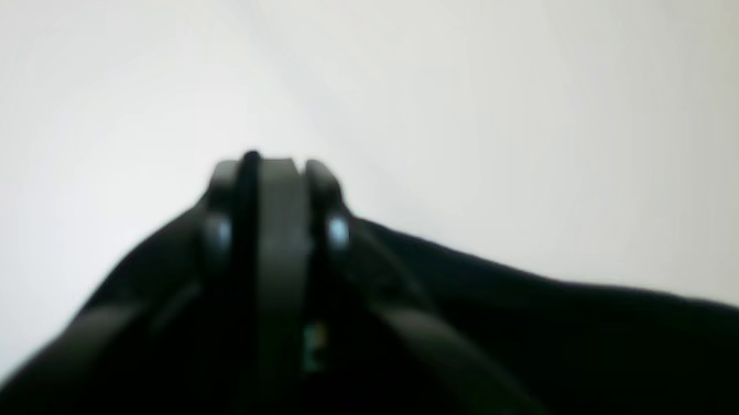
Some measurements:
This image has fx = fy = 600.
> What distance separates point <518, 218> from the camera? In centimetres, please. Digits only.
27.1
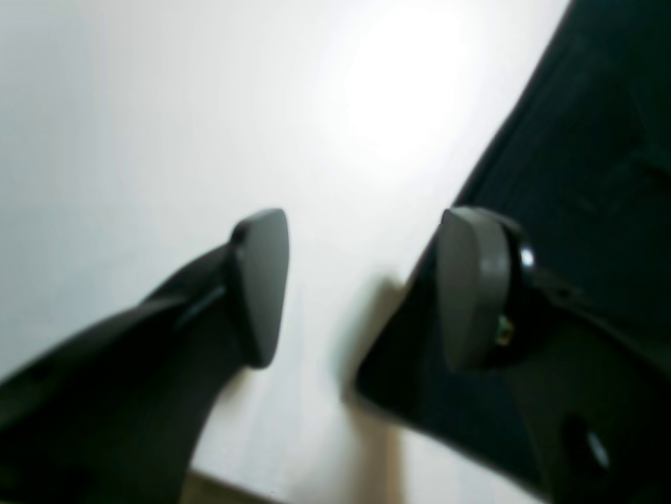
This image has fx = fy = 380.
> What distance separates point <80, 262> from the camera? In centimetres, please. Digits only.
14.9
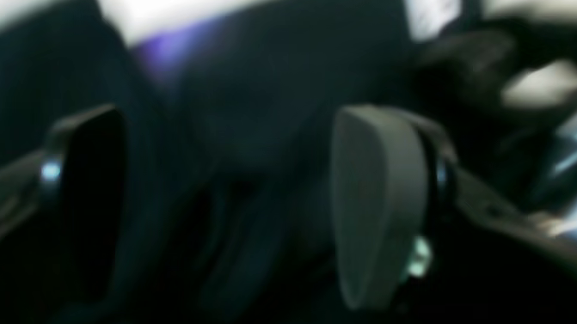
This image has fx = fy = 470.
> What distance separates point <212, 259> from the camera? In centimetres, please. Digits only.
20.9
